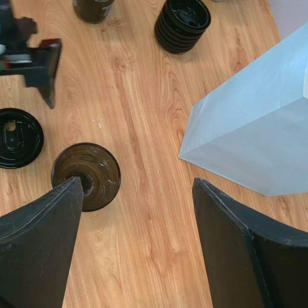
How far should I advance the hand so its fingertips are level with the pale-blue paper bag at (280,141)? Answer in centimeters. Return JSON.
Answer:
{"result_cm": 14.6}
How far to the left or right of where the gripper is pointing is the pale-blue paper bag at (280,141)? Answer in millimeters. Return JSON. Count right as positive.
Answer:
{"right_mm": 175}
